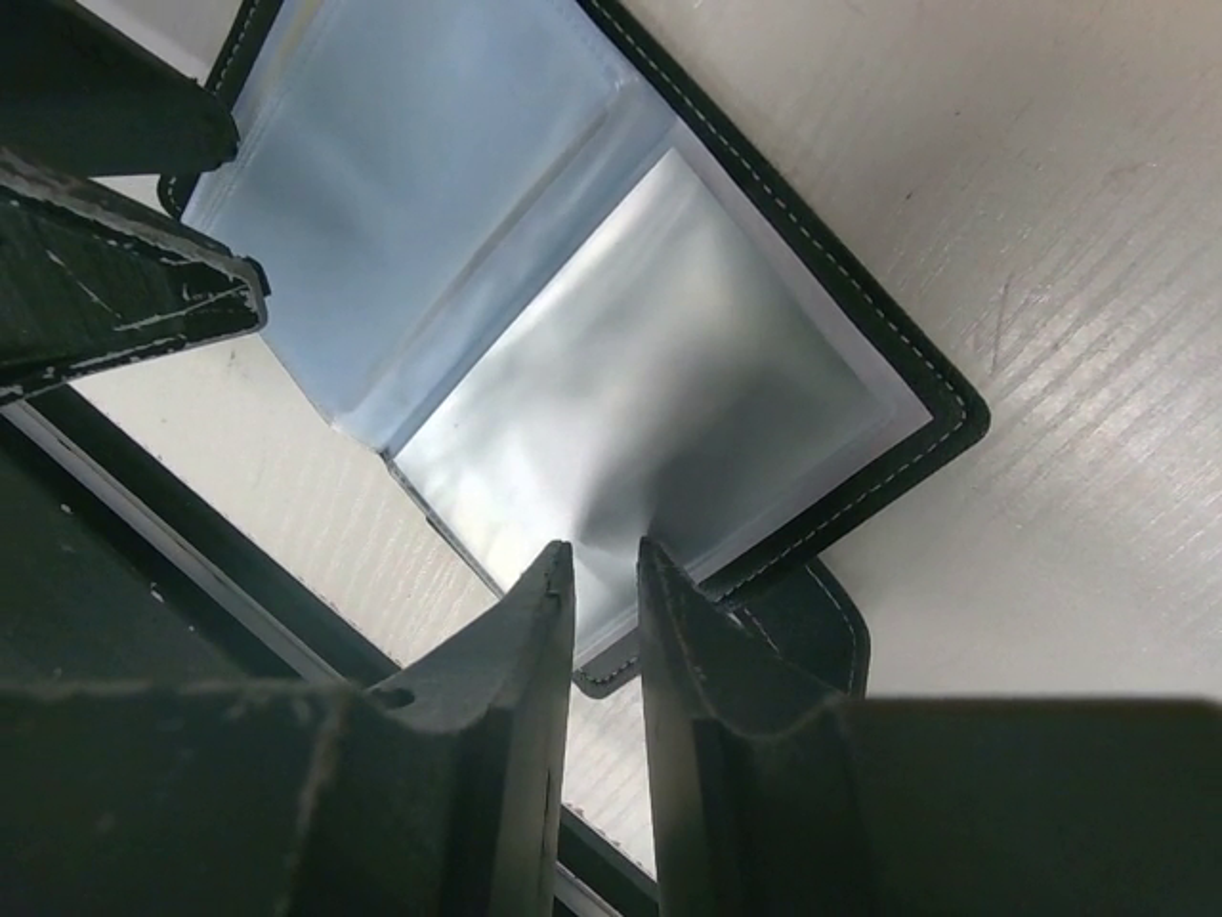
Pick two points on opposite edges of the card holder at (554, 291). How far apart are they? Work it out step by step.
True size ≈ 9.9 cm
Opposite edges: (367, 444), (723, 119)
Size in pixels = √((723 - 367)² + (444 - 119)²) = 482 px
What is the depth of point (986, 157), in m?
0.12
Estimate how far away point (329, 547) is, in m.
0.19
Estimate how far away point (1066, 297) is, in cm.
11.7
